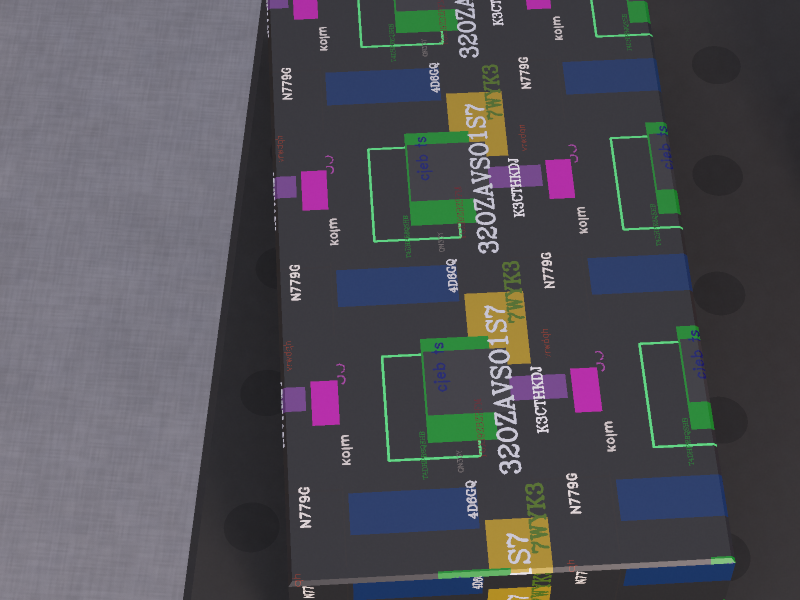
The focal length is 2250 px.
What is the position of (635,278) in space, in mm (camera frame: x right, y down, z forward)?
(50, -5, 481)

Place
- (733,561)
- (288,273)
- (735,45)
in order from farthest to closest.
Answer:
(735,45)
(288,273)
(733,561)

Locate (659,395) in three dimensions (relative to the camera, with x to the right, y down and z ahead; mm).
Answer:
(54, 20, 465)

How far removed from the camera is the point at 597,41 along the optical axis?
1.694 ft

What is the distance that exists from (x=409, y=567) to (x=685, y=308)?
8.4cm

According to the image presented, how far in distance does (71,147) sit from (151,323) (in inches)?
6.09

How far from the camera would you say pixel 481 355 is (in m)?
0.470

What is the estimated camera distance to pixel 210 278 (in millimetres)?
1470

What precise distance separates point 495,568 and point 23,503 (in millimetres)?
971

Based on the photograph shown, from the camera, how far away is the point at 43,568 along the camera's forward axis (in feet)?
4.447

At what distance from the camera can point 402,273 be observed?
0.481 metres

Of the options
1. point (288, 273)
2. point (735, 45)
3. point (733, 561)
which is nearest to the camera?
point (733, 561)

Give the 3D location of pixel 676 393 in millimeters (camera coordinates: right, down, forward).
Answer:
(57, 19, 465)

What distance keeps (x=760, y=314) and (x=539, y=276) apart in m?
0.070

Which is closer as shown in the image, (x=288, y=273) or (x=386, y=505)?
(x=386, y=505)

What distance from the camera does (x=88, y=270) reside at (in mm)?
1473

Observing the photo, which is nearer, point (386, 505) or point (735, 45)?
point (386, 505)

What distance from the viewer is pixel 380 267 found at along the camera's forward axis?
482 mm

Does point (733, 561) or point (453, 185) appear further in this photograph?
point (453, 185)

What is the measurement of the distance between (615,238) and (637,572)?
79 mm

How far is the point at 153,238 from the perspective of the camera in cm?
148.7

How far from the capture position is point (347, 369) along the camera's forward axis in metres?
0.468
